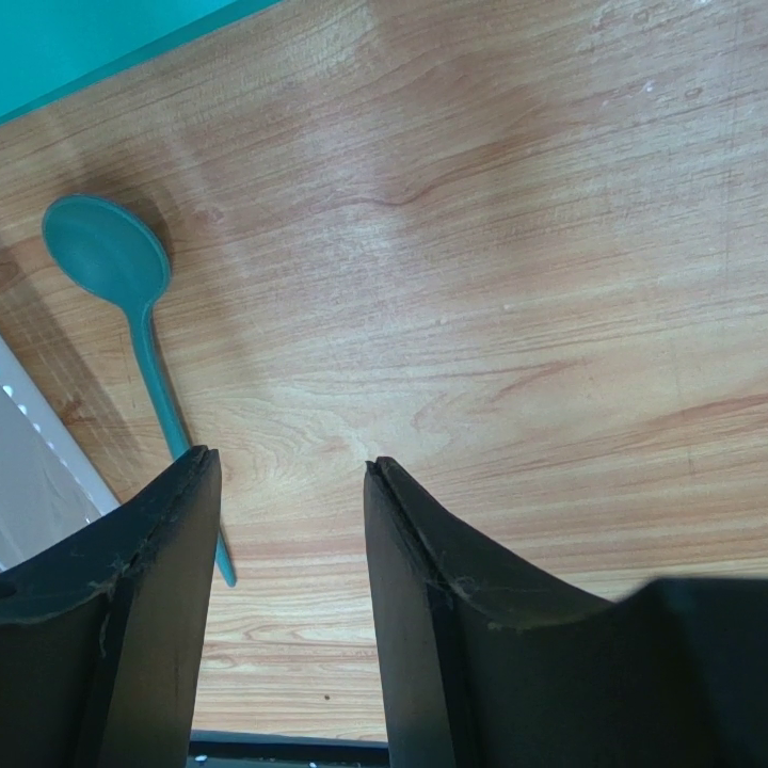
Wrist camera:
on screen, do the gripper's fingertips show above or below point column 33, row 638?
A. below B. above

B

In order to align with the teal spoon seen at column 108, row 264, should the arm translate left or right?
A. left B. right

A

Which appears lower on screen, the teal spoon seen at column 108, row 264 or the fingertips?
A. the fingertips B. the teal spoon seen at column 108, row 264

A

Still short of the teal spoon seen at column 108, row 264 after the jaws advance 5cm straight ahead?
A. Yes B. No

A

